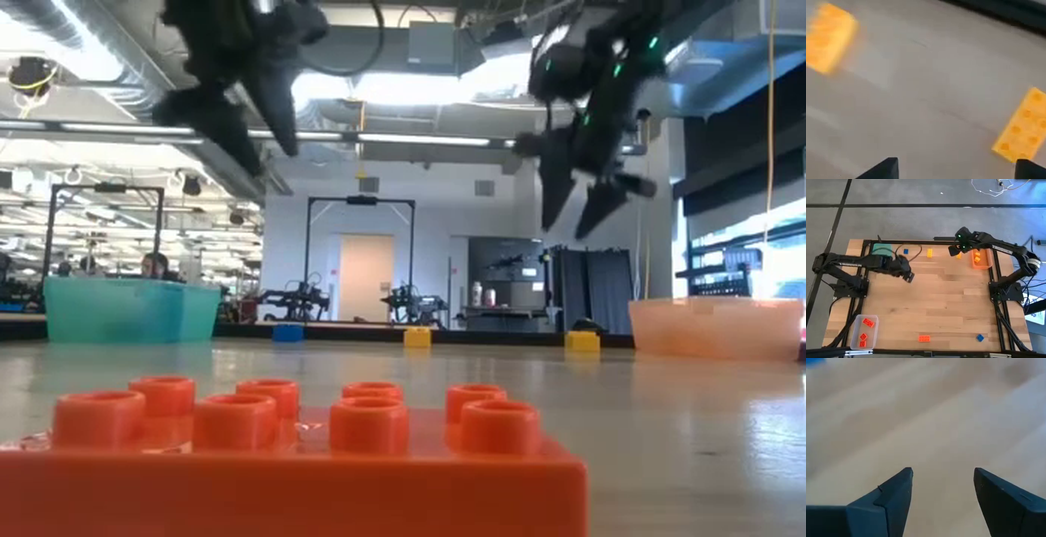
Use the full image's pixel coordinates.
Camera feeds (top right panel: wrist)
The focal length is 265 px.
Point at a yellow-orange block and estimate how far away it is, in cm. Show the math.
Position in the image: (1029, 126)
Opposite edges: (1010, 116), (1045, 138)
Size in pixels = √((1045 - 1010)² + (138 - 116)²) = 41 px
True size ≈ 3.4 cm
Distance from the camera = focal length × true size / size in pixels = 265 × 3.4 / 41 = 22.0 cm
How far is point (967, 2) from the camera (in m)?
0.251
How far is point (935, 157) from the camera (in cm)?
25.5
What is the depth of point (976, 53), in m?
0.256
